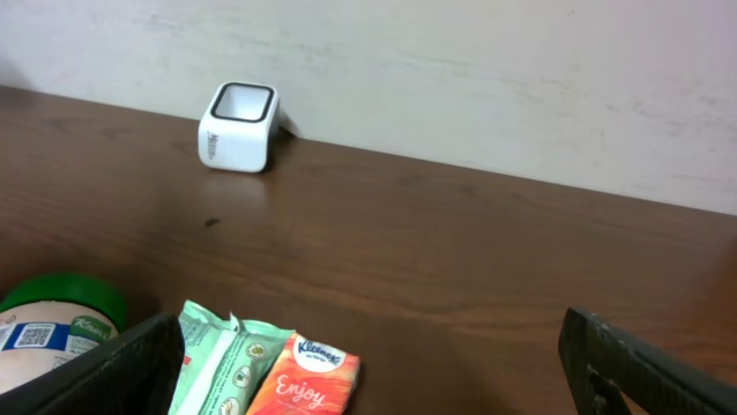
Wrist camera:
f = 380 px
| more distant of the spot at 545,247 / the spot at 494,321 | The spot at 545,247. |
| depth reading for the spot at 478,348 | 12 inches. |
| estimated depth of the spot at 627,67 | 20 inches. |
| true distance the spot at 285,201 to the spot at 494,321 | 10 inches. |
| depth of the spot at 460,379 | 11 inches. |
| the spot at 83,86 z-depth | 24 inches. |
